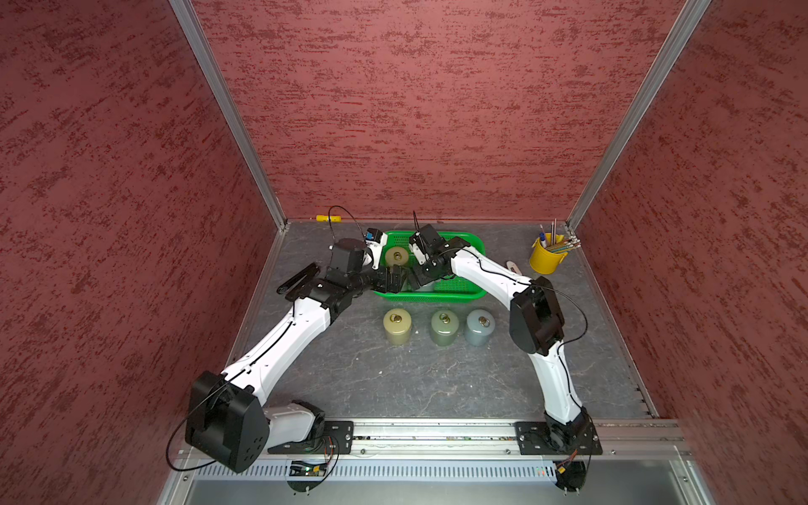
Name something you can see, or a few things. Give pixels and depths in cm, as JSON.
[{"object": "green tea canister", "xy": [445, 323], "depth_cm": 86.0}, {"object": "grey-blue tea canister", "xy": [480, 325], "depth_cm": 85.5}, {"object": "black tongs tool", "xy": [299, 280], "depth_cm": 102.6}, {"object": "blue pen in cup", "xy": [542, 237], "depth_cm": 102.9}, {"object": "aluminium front rail", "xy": [436, 440], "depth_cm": 76.8}, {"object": "yellow pen cup", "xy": [544, 261], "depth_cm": 103.8}]
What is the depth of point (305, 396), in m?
0.817
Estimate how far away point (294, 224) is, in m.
1.235
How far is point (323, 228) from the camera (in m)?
1.217
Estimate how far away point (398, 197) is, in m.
1.171
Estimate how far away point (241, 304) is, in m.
1.001
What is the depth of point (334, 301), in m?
0.563
